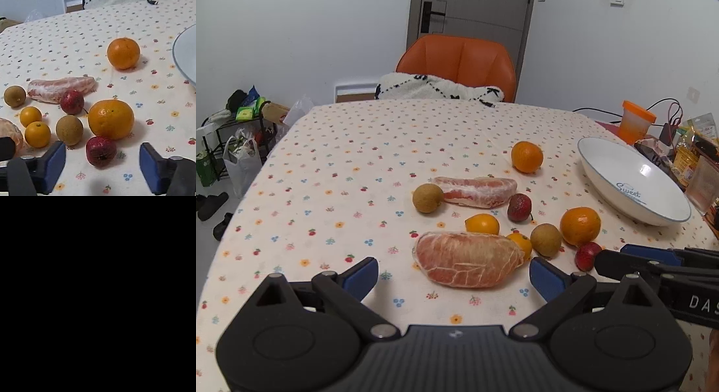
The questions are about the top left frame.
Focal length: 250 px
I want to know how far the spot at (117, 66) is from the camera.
Relative to the camera, the spot at (117, 66) sits at a depth of 0.306 meters.
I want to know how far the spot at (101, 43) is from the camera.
Relative to the camera, the spot at (101, 43) sits at a depth of 0.393 meters.
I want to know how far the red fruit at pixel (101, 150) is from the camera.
Relative to the camera, the red fruit at pixel (101, 150) sits at a depth of 0.188 meters.
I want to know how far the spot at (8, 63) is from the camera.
Relative to the camera, the spot at (8, 63) sits at a depth of 0.415 meters.
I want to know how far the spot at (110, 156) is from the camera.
Relative to the camera, the spot at (110, 156) sits at a depth of 0.191 meters.
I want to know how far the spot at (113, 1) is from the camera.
Relative to the camera, the spot at (113, 1) sits at a depth of 0.875 meters.
